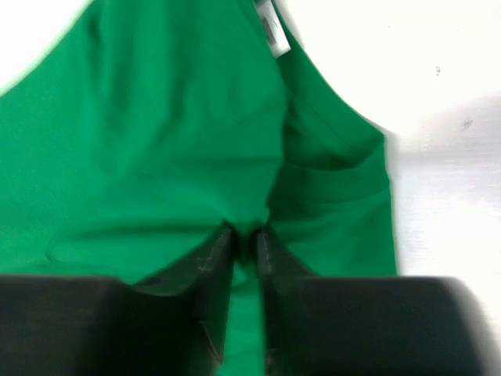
TCP approach distance the green fabric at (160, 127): 82 mm
the green fabric horizontal side vs hand: left
